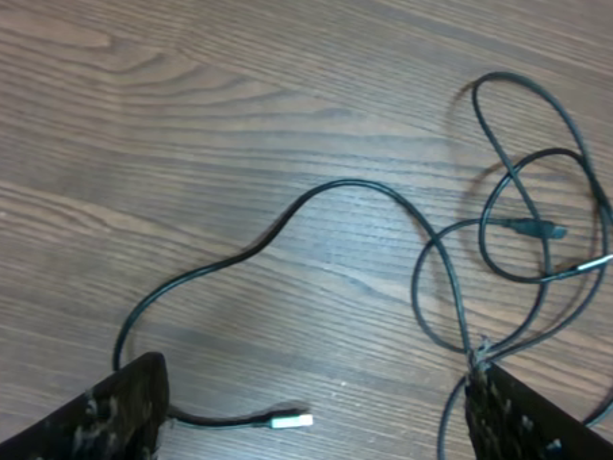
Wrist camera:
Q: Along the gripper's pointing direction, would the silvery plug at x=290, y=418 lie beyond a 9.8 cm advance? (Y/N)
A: Y
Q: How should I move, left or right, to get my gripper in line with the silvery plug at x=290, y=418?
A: left
